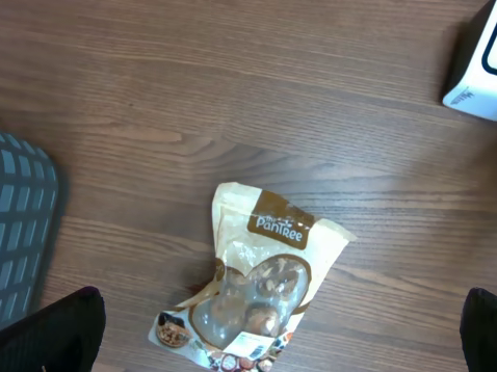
<question>In the wrist cam view, is the packet at (229, 328) up or down from where the gripper points, and by how much? A rough figure will do.</question>
<answer>Down: 8 inches.</answer>
<question>How much left-right adjustment before the fingers are lined up with the packet at (229, 328)? A rough figure will do.</question>
<answer>Left: 2 inches.</answer>
<question>What advance is still needed to bring the fingertips level with the packet at (229, 328)? A rough figure will do.</question>
<answer>Approx. 7 inches.</answer>
